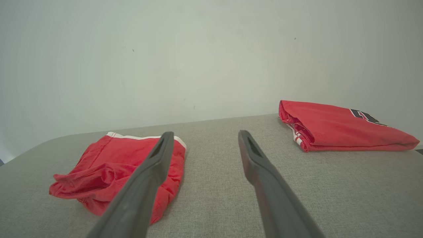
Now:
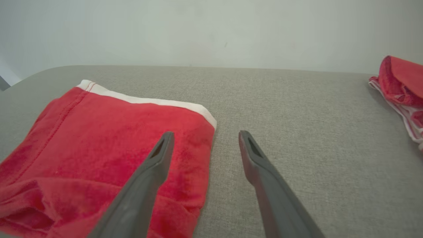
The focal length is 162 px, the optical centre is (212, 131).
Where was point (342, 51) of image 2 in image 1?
[269, 102]
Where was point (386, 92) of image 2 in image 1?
[283, 119]
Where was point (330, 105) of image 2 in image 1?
[253, 131]
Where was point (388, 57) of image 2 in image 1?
[281, 100]
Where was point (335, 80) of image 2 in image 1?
[260, 119]
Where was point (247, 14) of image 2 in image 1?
[204, 88]
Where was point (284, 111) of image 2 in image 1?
[227, 137]
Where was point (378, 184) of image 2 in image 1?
[272, 161]
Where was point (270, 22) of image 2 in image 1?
[220, 91]
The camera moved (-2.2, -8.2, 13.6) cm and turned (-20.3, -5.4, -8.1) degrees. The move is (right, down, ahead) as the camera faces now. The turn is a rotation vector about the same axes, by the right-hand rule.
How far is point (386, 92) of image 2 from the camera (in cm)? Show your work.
Same point in image 1: (283, 119)
Lens distortion: too large to triangulate
Depth by eye ~ 21.6 cm
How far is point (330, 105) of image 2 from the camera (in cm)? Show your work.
Same point in image 1: (253, 131)
Lens distortion: small
Corrected for the turn = (253, 131) rotated by (20.3, 5.4, 8.1) degrees = (277, 78)
Disparity in x = 277 - 330 = -53 px
Pixels from centre = 277 - 212 = 65 px
Depth = (focal length * move right - pixels from centre * move ahead) / disparity = (162 * (-2.2) - 65 * 13.6) / (-53) = (-356.4 - 884) / (-53) = -1240.4 / (-53) = 23.4 cm
